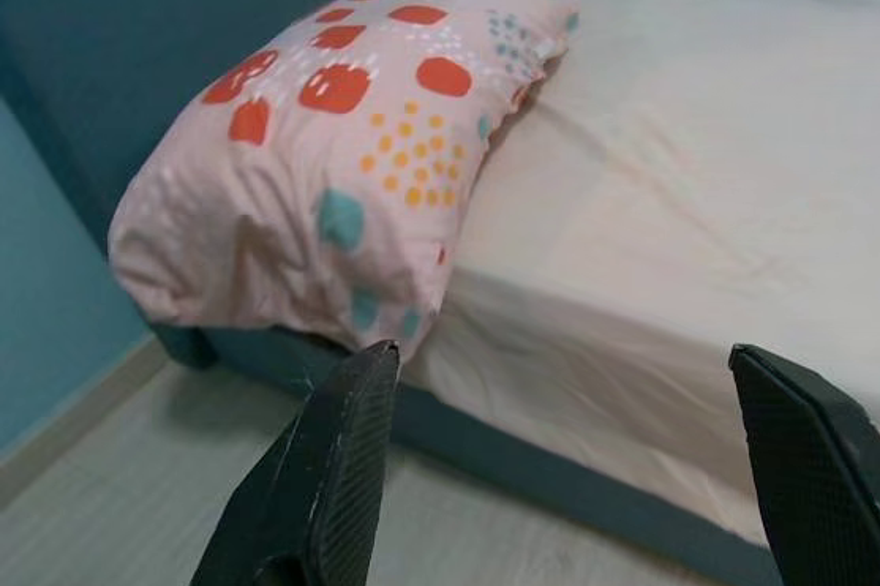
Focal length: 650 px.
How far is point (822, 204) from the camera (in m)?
0.69
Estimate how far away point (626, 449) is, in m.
0.67
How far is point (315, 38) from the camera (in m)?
0.67
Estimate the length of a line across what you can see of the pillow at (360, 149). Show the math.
Actual size ≈ 28.0 cm
Opposite edges: (218, 81), (467, 201)
Size in the image = √((467 − 218)² + (201 − 81)²) = 276 px
